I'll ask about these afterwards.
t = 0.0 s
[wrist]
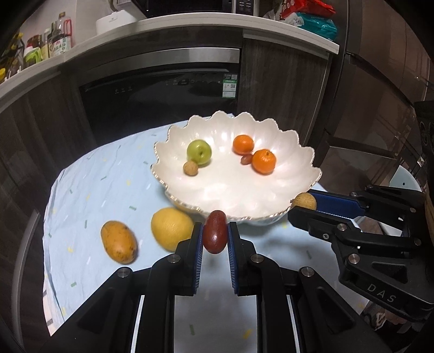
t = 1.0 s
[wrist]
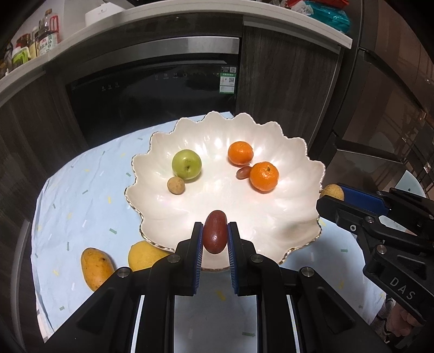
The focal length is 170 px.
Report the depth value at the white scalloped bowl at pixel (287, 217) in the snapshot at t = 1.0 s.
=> The estimated depth of the white scalloped bowl at pixel (287, 217) in the snapshot at t = 1.0 s from the camera is 22.4 cm.
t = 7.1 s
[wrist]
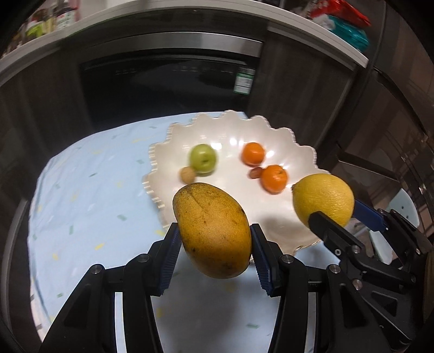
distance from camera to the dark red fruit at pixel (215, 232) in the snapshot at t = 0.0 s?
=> The dark red fruit at pixel (215, 232) in the snapshot at t = 0.0 s is at a depth of 10.9 cm.
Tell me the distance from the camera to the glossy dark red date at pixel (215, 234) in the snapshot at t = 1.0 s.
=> The z-distance from the camera to the glossy dark red date at pixel (215, 234) in the snapshot at t = 1.0 s is 10.8 cm.
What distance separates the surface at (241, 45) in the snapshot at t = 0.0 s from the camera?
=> The range from the camera to the surface at (241, 45) in the snapshot at t = 0.0 s is 36.5 cm.
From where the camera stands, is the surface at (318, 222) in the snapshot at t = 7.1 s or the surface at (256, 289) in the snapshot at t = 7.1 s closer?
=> Checking the surface at (318, 222) in the snapshot at t = 7.1 s against the surface at (256, 289) in the snapshot at t = 7.1 s, the one with less depth is the surface at (318, 222) in the snapshot at t = 7.1 s.
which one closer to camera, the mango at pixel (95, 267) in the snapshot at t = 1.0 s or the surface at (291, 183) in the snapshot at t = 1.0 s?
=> Looking at the mango at pixel (95, 267) in the snapshot at t = 1.0 s and the surface at (291, 183) in the snapshot at t = 1.0 s, what sits nearer the lens is the mango at pixel (95, 267) in the snapshot at t = 1.0 s.
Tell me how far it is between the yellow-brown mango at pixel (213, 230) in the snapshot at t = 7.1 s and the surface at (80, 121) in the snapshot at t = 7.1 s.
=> Taking depth into account, the yellow-brown mango at pixel (213, 230) in the snapshot at t = 7.1 s and the surface at (80, 121) in the snapshot at t = 7.1 s are 70.4 cm apart.
